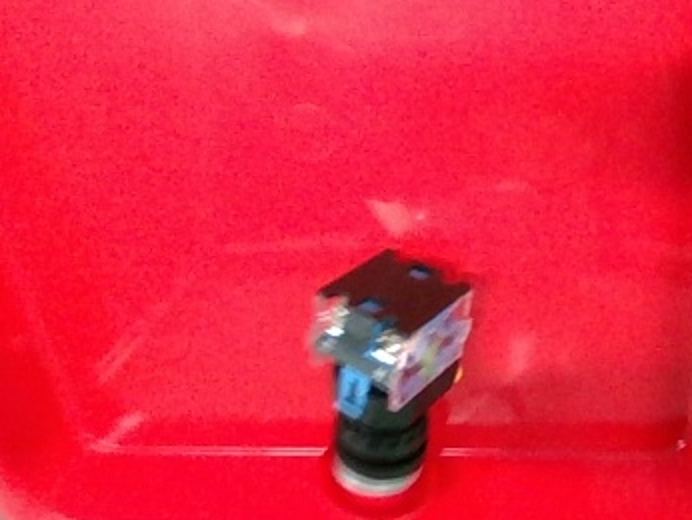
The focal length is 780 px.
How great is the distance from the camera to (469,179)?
212 mm

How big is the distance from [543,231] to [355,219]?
54mm

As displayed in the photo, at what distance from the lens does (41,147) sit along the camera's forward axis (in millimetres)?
240

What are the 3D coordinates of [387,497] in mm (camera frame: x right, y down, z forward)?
(13, 73, 236)

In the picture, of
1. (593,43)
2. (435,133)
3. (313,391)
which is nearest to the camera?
(593,43)

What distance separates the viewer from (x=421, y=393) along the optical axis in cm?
21.3

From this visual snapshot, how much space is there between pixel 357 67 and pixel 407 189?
0.116 feet

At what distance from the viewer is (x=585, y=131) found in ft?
0.652

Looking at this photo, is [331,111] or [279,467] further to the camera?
[279,467]

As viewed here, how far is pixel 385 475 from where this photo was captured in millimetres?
228

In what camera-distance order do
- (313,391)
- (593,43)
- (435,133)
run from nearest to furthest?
1. (593,43)
2. (435,133)
3. (313,391)

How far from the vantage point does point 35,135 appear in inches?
9.42

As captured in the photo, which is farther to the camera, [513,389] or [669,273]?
[513,389]

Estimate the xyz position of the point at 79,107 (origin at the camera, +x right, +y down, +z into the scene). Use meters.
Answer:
(-0.074, -0.043, 0.232)

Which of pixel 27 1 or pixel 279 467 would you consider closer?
pixel 27 1

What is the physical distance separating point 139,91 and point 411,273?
90 mm

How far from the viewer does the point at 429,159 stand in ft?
0.698

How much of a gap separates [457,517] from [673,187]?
0.402ft

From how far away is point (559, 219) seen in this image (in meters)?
0.211

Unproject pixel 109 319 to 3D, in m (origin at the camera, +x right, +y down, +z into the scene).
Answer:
(-0.076, 0.020, 0.264)

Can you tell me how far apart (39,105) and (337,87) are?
0.287 ft

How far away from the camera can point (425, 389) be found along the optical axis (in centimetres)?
21.5

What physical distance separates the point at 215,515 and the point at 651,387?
150mm
